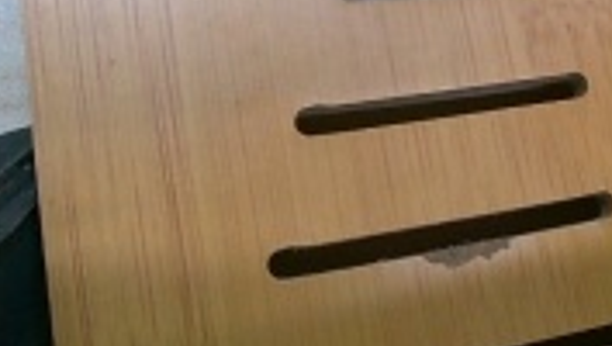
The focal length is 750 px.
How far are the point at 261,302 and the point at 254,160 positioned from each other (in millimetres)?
14

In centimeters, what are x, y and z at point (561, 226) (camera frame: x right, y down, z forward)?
(2.8, 0.6, 8.1)

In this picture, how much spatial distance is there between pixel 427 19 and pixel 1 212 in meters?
0.05

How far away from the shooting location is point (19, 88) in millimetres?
105

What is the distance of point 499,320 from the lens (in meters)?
0.08

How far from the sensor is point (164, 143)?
0.08 metres

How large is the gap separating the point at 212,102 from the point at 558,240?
4.0 cm

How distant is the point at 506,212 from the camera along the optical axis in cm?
8.1

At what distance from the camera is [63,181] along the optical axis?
7.7cm

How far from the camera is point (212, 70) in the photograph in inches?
3.13

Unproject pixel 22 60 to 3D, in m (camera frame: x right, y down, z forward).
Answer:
(-0.038, -0.016, 0.106)

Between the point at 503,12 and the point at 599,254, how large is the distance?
29 mm

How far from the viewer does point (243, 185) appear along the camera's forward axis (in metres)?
0.08

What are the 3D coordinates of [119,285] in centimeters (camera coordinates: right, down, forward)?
(-1.8, 1.1, 7.6)

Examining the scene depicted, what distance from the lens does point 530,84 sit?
83mm

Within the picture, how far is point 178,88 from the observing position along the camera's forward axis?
79 mm
